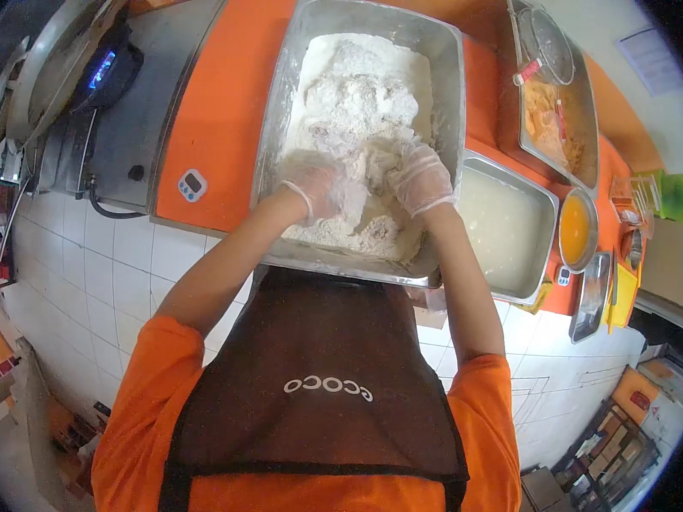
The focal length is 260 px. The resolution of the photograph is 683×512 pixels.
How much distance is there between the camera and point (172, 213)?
0.515 meters

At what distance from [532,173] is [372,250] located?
1.591ft

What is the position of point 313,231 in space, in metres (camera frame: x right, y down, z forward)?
(-0.053, -0.046, 0.490)

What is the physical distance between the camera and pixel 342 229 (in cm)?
48.2

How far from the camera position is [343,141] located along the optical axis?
46.1cm

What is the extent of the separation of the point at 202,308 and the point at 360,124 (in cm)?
41.6

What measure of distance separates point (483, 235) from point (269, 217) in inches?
17.46

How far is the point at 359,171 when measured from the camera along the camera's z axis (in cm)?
45.2

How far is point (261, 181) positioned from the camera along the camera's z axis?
14.79 inches

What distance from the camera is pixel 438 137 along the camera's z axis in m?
0.450

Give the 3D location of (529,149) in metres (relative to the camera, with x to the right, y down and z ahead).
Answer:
(0.390, -0.214, 0.401)

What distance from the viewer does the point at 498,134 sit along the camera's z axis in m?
0.526

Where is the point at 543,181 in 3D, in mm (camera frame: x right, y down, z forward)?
(546, -196, 525)

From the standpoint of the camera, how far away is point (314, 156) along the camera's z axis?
41.3cm

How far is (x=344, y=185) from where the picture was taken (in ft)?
1.430
